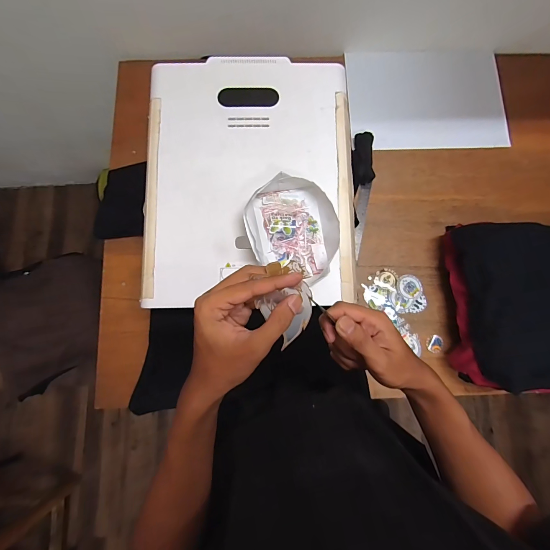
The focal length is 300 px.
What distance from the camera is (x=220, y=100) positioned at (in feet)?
2.007

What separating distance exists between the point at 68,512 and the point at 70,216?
137.2cm

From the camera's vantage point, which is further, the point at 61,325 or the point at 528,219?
the point at 61,325

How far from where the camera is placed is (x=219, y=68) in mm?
624

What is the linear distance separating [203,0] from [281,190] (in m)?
0.861

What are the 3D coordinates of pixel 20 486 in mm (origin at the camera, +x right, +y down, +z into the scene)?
(-1077, 896, 1279)

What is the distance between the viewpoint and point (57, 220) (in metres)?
1.595

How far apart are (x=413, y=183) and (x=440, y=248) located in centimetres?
18.3

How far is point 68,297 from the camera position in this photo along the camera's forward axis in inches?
38.82

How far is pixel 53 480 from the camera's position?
1.310 m

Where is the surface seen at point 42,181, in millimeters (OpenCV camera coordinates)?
(-1289, -516, 1674)

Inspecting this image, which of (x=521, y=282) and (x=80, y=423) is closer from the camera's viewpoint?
(x=521, y=282)

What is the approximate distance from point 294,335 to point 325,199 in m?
0.320

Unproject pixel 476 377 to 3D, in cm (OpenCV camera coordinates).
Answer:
(42.2, 21.5, 63.2)

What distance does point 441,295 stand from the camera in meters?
0.724

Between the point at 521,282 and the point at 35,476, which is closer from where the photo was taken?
the point at 521,282

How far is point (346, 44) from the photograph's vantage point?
953 mm

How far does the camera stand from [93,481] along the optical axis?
1356 mm

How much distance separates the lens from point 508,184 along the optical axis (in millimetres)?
764

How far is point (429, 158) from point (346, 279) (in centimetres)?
46.7

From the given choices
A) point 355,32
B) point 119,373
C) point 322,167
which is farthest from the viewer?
point 355,32

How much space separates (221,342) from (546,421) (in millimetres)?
1840

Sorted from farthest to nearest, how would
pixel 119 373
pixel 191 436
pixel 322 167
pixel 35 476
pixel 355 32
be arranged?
pixel 35 476 > pixel 355 32 > pixel 119 373 > pixel 322 167 > pixel 191 436
